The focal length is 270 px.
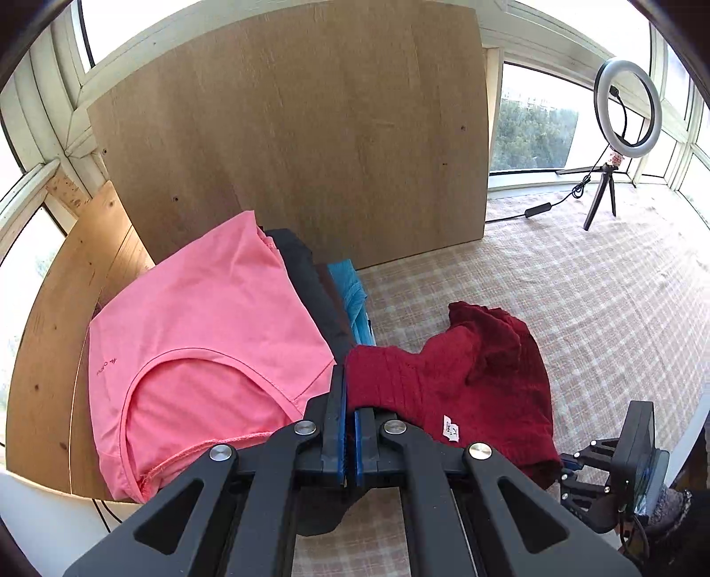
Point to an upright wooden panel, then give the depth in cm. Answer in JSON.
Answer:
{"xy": [310, 133], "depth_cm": 27.3}

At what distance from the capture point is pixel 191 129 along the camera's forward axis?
9.04 inches

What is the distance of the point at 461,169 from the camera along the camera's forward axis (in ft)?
1.119

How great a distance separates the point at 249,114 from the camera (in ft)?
0.785

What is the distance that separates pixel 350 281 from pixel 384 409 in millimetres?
270

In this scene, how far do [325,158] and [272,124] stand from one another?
0.079 meters

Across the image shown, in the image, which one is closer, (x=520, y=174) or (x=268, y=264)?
(x=268, y=264)

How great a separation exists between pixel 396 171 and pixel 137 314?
0.346 meters

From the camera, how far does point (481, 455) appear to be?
0.060 m

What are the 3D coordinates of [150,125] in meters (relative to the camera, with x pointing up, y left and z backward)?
(0.209, 0.237, -0.205)

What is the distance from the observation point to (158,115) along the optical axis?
0.657 feet

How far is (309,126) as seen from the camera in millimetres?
268

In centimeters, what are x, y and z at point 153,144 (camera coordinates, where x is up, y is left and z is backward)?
(19.0, 23.8, -22.3)

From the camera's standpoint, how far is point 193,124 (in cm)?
22.6

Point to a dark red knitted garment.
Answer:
(470, 377)

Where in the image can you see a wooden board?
(44,355)

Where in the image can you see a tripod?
(607, 173)

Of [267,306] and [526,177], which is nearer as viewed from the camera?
[267,306]

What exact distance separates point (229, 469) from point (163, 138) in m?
0.349

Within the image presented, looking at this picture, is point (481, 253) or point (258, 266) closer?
point (258, 266)

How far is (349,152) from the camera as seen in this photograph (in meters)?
0.300
